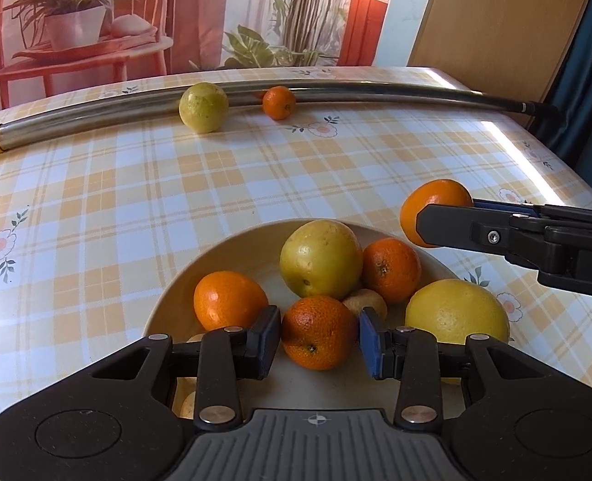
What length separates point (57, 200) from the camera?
227 mm

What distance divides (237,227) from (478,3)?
0.670 metres

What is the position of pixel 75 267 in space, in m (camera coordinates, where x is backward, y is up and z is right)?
(-0.193, -0.019, -0.147)

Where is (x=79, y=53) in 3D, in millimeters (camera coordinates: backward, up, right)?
(-537, 389, -467)

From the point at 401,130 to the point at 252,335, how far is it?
336mm

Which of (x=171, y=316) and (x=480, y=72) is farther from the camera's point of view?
(x=480, y=72)

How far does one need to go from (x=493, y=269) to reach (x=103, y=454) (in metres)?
0.281

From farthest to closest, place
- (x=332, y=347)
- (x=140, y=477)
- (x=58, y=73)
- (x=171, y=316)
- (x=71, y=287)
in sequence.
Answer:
(x=58, y=73) > (x=71, y=287) > (x=171, y=316) > (x=332, y=347) > (x=140, y=477)

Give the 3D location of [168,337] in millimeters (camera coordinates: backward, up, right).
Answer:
(-95, -29, -38)

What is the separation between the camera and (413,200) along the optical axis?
0.525 feet

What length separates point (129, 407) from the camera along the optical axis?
0.059 m

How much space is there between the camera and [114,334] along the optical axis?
171 mm

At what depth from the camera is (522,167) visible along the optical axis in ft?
1.224

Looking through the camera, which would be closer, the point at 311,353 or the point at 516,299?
the point at 311,353

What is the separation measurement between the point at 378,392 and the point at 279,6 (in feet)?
2.451

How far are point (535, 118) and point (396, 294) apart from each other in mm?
693

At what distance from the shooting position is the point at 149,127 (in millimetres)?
305

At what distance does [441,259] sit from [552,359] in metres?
0.122

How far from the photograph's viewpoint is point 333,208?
10.49 inches

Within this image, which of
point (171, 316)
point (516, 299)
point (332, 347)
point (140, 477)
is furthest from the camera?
point (516, 299)

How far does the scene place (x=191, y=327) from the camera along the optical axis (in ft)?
0.536

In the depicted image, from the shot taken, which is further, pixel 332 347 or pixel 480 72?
pixel 480 72

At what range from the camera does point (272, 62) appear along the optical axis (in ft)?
2.364
